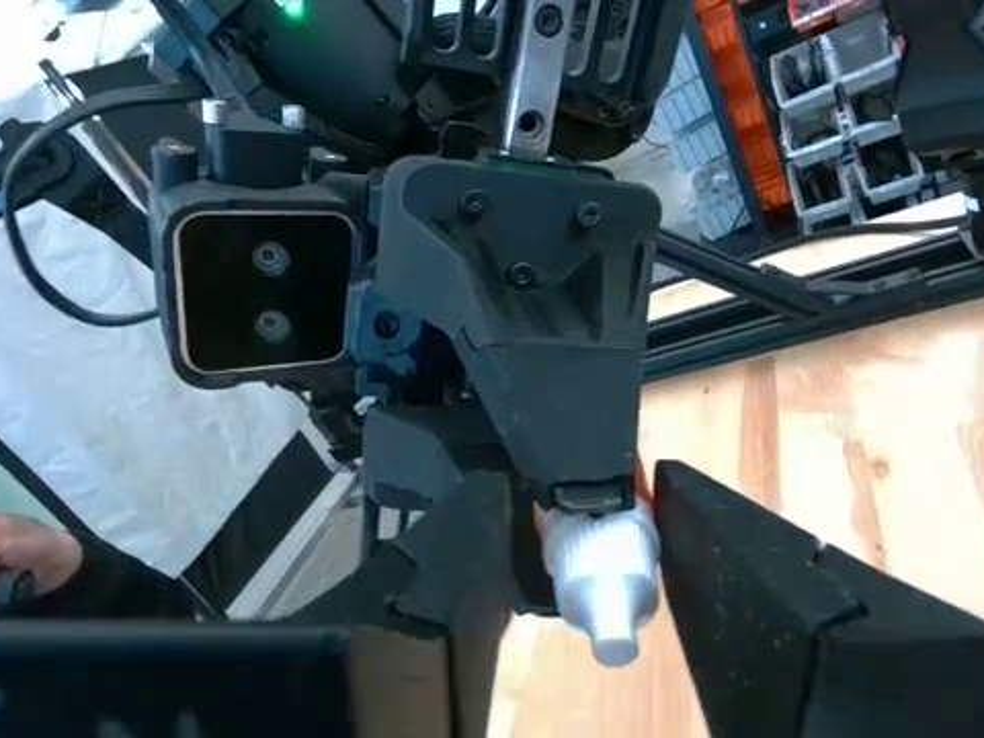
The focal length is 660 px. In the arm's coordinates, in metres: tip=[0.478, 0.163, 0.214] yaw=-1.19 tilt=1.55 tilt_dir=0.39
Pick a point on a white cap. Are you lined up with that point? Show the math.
White cap: at (597, 575)
Going straight down, the gripper lands at: (582, 484)
Gap right in the picture: about -0.001 m
Gap up in the picture: about -0.020 m
Picture right, in the arm's axes = (cos(yaw), sin(yaw)) = (cos(-1.19), sin(-1.19)) = (0.372, -0.928)
Picture up, in the arm's axes = (-sin(yaw), cos(yaw)) = (0.928, 0.372)
Move = gap right * picture right + gap up * picture up = -0.001 * (0.372, -0.928) + (-0.020) * (0.928, 0.372) = (-0.019, -0.007) m
Goal = tip + move = (0.478, 0.163) + (-0.019, -0.007) = (0.459, 0.156) m
Length of the move = sqrt((-0.019)^2 + (-0.007)^2) = 0.02025 m
Lined up (within 0.02 m)? 0.02025 >= 0.02, so no
